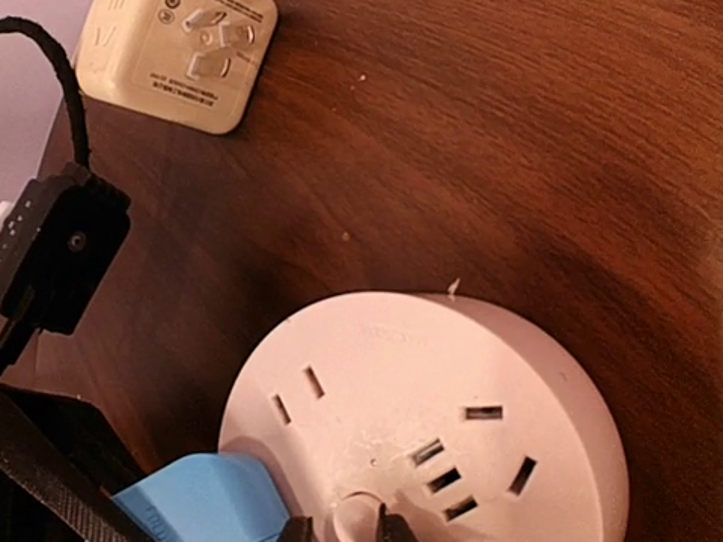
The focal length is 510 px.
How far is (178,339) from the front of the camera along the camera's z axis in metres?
0.198

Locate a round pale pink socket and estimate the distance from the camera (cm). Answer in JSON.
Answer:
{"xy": [436, 452], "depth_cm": 9.5}

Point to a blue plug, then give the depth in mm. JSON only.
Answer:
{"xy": [202, 532], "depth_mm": 98}

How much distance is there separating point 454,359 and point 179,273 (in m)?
0.141

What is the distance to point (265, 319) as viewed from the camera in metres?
0.167

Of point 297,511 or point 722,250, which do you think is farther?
point 297,511

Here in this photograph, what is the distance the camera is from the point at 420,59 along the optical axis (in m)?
0.137

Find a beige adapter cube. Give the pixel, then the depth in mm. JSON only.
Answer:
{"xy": [181, 39], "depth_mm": 151}

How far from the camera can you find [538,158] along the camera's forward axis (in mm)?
114

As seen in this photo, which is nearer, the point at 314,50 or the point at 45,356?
the point at 314,50

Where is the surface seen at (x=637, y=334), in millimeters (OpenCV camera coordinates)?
(59, 14, 97)

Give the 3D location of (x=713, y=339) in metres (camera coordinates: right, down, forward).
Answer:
(0.072, 0.014, 0.087)

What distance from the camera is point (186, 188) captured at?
0.205 meters

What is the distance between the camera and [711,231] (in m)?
0.089

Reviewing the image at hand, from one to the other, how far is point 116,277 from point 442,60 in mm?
192

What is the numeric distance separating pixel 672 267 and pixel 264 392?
0.331ft

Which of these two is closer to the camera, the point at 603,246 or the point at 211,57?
the point at 603,246

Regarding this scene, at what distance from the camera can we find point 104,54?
0.477ft

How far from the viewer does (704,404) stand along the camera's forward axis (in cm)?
8.6
